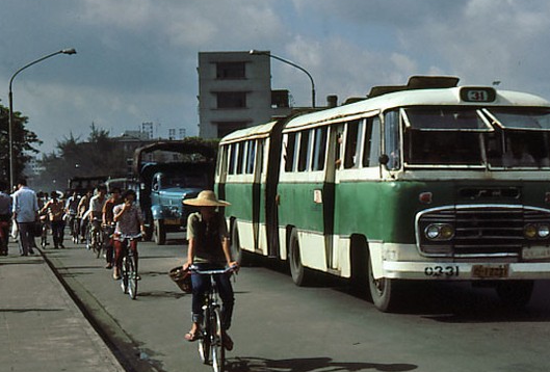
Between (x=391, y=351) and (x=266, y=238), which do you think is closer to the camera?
(x=391, y=351)

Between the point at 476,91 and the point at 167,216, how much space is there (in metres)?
21.1

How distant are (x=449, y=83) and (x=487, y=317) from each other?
395cm

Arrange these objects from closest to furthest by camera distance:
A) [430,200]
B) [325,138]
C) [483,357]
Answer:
[483,357]
[430,200]
[325,138]

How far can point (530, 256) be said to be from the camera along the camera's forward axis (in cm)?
1288

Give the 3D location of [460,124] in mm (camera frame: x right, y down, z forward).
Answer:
(2325, -777, 13141)

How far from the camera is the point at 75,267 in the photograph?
79.5 feet

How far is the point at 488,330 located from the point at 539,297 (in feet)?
12.3

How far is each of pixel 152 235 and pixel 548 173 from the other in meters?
25.4

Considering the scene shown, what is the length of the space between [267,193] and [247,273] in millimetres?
1928

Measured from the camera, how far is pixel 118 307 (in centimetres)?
1573

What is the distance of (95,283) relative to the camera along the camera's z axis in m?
19.9

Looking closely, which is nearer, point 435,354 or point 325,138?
point 435,354

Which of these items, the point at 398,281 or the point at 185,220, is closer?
the point at 398,281

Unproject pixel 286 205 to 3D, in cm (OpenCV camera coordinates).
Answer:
(20, 34, 1840)

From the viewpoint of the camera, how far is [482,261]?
12686 millimetres

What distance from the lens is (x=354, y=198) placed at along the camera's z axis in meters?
14.5

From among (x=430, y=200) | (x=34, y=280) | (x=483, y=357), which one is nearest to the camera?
(x=483, y=357)

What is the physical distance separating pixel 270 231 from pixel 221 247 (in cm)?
977

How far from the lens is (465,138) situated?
13097 millimetres

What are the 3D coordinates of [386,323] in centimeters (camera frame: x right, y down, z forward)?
(134, 166, 1263)

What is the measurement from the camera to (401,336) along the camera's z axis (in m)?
11.5

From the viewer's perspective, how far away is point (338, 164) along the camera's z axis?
1546cm
